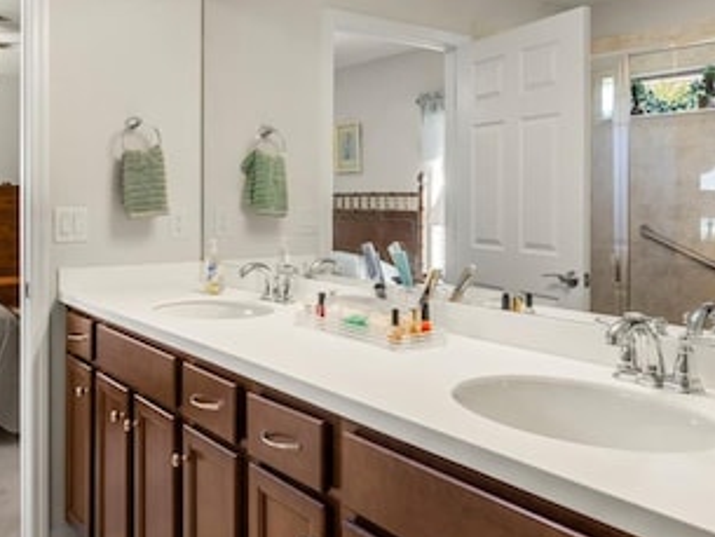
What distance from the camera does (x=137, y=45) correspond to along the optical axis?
253 centimetres

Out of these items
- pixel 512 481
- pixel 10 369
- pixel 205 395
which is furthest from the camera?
pixel 10 369

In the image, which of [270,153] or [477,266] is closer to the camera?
[477,266]

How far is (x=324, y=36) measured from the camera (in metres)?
2.29

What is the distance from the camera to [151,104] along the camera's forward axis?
258cm

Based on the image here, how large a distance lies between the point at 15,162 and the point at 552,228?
586cm

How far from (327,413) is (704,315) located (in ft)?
2.33

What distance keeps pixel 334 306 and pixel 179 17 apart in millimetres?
1335

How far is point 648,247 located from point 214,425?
101 centimetres

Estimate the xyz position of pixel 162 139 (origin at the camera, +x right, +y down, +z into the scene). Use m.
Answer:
(-0.75, -0.49, 2.62)

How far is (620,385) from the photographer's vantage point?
140cm

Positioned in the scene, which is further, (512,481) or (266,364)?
(266,364)

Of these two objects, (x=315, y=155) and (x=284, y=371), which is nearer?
(x=284, y=371)

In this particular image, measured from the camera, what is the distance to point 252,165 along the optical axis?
8.67ft

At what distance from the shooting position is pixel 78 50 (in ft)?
7.82

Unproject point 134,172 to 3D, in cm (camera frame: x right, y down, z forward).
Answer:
(-81, -35, 249)

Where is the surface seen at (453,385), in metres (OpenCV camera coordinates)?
(0.17, 0.21, 1.38)

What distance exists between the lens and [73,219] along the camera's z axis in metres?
2.44

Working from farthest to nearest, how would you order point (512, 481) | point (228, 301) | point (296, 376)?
point (228, 301)
point (296, 376)
point (512, 481)

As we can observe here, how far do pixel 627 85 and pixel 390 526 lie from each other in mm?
997

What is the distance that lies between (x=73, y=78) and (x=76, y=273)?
0.69 m

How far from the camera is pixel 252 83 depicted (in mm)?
2608

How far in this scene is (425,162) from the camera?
2.02 meters
